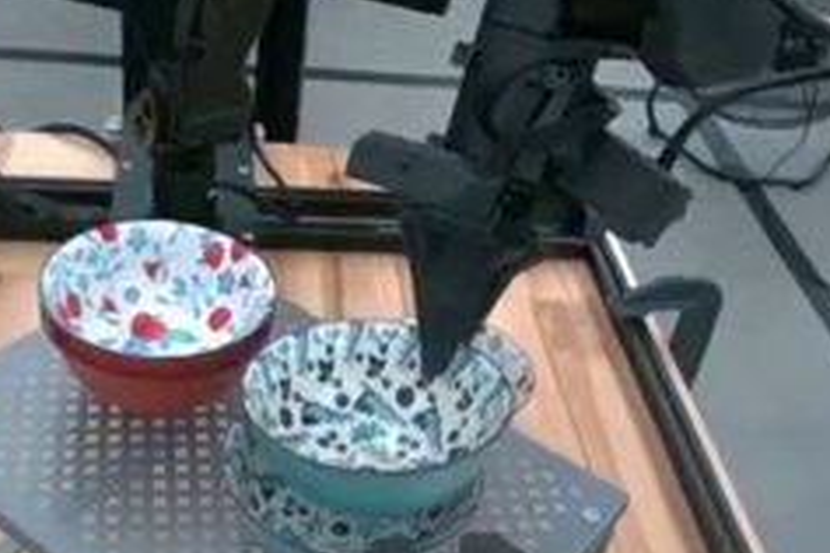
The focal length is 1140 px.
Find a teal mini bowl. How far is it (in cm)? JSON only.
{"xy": [372, 435], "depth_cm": 50.1}
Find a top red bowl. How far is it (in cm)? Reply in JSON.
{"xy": [155, 292], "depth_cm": 58.8}
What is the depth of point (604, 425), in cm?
85.9
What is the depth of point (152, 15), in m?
1.236
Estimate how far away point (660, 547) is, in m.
0.778
